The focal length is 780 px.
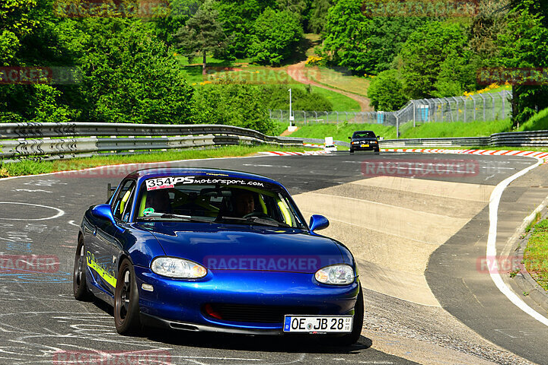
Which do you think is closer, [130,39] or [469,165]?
[469,165]

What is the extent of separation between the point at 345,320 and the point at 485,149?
144 ft

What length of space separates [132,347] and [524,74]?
52040 mm

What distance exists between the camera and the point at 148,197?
731cm

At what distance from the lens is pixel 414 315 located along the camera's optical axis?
385 inches

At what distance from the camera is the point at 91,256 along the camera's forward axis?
7.71 meters

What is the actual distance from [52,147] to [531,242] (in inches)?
579

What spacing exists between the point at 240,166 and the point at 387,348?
20605mm

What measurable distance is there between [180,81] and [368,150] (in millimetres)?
14856

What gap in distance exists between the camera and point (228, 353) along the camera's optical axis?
587cm

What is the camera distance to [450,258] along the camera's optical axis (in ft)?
47.8

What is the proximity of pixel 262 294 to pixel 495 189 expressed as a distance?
17.9m

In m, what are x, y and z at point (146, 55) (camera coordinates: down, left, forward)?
(-9.58, 9.64, 59.28)

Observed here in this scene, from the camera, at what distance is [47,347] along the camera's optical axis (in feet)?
18.5

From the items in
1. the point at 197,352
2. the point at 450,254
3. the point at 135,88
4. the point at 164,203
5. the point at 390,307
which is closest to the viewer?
the point at 197,352

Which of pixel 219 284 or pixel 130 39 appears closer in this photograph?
pixel 219 284

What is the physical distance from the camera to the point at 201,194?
297 inches

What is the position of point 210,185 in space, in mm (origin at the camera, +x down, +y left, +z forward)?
(26, 611, 7531)

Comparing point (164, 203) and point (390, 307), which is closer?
point (164, 203)

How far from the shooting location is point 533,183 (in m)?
23.8

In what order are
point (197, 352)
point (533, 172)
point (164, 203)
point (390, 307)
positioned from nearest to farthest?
1. point (197, 352)
2. point (164, 203)
3. point (390, 307)
4. point (533, 172)

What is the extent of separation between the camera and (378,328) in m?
8.16

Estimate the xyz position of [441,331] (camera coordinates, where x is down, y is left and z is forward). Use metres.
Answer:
(1.71, -1.91, 8.91)
